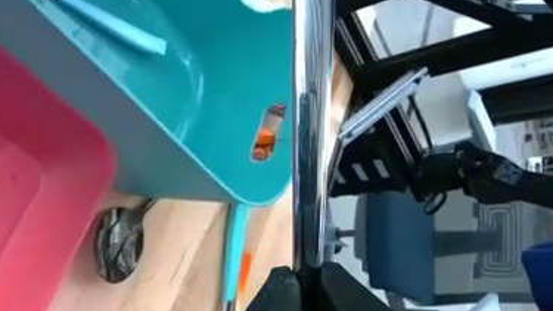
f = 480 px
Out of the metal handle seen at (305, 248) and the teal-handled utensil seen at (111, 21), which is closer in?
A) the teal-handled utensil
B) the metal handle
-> B
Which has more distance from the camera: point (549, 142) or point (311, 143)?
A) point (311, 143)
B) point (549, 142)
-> B
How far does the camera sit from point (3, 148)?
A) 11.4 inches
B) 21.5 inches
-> A
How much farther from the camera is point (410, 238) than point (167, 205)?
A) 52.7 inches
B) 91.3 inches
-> A
